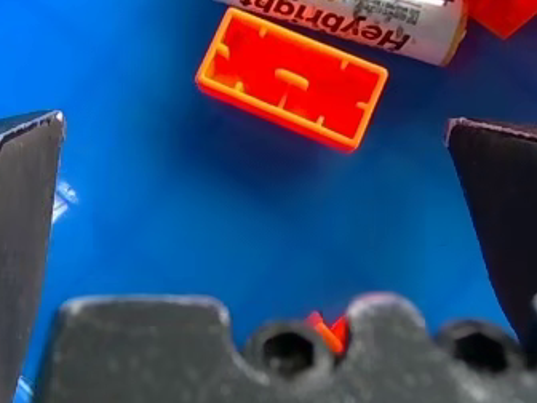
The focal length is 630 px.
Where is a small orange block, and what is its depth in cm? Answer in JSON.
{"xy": [264, 69], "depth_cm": 11.6}
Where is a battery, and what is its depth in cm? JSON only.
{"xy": [400, 16], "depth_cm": 11.3}
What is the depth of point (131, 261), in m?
0.121
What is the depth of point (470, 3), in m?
0.119
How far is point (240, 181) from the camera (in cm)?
12.2
